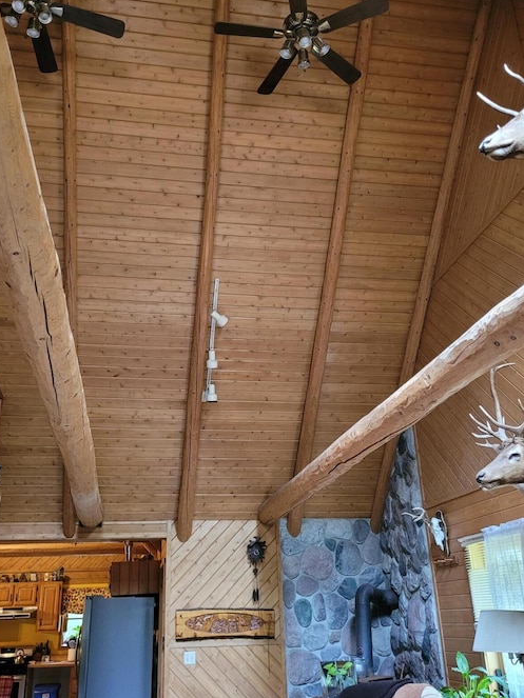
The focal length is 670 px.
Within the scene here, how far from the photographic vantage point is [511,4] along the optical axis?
16.9 feet

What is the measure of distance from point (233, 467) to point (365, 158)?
3572mm

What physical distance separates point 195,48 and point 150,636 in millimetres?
6624

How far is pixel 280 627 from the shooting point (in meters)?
7.50

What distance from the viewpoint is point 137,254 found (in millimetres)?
6106

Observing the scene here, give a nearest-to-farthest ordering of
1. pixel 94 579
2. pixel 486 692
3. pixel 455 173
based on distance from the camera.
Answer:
1. pixel 486 692
2. pixel 455 173
3. pixel 94 579

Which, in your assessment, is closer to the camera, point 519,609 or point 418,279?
point 519,609

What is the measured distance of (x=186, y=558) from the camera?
7.59 metres

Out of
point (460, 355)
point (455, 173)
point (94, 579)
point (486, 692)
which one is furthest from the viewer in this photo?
point (94, 579)

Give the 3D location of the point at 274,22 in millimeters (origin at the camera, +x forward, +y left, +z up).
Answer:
(5497, -103, 2691)

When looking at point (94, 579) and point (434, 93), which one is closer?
point (434, 93)

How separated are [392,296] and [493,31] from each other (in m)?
2.48

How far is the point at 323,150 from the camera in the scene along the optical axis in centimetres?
596

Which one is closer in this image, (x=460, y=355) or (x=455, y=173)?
(x=460, y=355)

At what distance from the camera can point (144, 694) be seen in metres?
7.93

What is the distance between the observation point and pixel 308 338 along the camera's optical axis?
6.80 meters

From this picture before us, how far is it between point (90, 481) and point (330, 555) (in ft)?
11.0

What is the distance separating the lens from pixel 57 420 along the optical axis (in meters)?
4.47

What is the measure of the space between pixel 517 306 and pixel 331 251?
10.7ft

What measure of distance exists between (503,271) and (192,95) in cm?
295

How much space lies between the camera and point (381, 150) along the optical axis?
19.9 ft

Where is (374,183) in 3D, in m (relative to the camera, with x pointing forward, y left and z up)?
(6.19, -1.04, 1.52)

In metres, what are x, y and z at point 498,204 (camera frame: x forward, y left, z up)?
(5.51, -1.92, 1.18)
